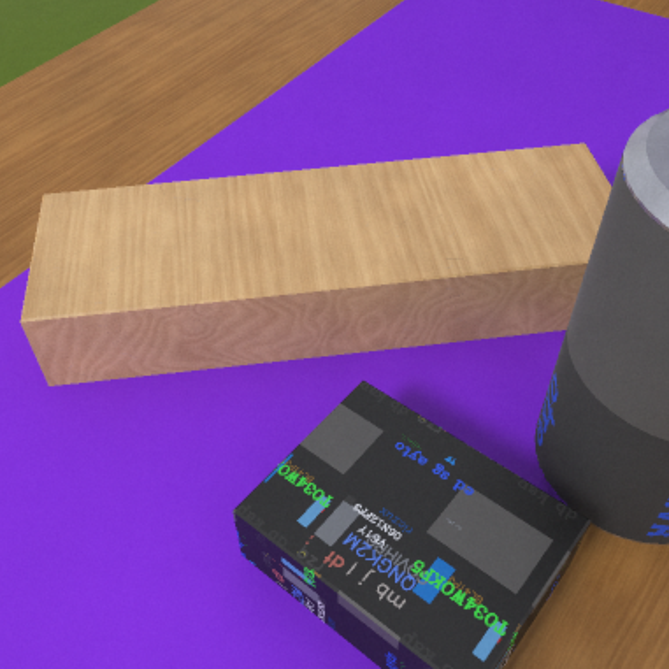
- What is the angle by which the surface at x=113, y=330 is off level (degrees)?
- 90°
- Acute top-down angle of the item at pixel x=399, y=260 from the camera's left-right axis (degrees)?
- 8°
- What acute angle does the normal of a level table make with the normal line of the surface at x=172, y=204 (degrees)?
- 0°
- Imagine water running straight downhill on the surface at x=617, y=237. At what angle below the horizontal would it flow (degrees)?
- 90°
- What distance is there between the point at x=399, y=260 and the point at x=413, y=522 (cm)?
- 10.0 centimetres
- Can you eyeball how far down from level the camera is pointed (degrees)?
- 48°
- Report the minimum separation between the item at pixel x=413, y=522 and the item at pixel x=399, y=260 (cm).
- 3.5 centimetres
